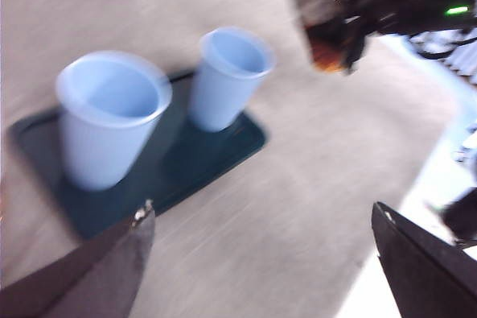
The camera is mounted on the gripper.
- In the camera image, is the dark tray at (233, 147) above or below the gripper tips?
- The dark tray at (233, 147) appears above the gripper tips in the camera image.
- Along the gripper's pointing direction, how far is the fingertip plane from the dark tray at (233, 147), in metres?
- About 0.343m along the axis.
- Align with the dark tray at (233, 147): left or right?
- Left, that's it.
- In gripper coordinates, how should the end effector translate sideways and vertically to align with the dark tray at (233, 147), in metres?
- Move the gripper 0.041m to the left and 0.125m down.
